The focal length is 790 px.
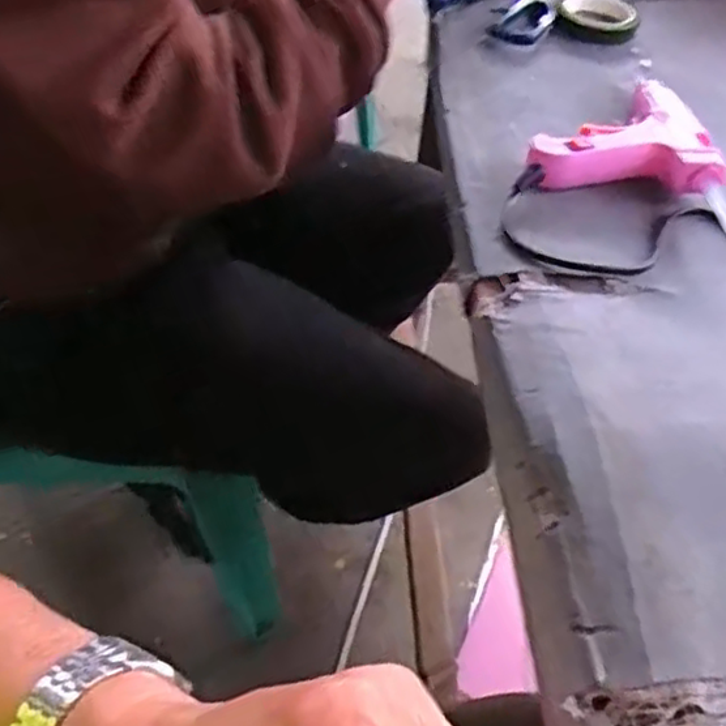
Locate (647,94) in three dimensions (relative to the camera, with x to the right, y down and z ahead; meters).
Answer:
(0.173, -0.163, 0.453)

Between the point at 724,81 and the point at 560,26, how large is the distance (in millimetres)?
121

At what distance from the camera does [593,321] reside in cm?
35.3

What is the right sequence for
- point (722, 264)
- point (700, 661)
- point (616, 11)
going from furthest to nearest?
1. point (616, 11)
2. point (722, 264)
3. point (700, 661)

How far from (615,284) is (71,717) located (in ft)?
0.933

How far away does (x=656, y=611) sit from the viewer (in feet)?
0.844

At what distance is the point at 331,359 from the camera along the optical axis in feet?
2.565

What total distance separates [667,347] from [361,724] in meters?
0.215

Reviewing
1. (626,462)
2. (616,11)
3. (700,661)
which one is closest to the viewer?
(700,661)

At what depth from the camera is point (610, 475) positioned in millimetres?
290

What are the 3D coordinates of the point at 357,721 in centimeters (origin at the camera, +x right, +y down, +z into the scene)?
(-0.1, 8.8, 21.1)

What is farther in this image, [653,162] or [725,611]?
[653,162]

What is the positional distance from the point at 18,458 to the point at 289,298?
0.280 m

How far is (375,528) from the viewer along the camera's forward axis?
104.7 cm

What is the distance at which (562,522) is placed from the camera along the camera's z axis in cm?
28.2

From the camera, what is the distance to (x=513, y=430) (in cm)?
31.5

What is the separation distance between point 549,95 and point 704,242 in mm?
154

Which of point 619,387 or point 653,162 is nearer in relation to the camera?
point 619,387

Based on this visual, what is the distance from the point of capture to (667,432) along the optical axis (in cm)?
30.7

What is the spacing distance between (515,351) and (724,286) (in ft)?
0.418

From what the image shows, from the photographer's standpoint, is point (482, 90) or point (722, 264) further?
point (482, 90)

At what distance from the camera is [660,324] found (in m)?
0.360

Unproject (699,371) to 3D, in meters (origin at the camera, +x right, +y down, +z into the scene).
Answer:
(0.146, 0.002, 0.336)
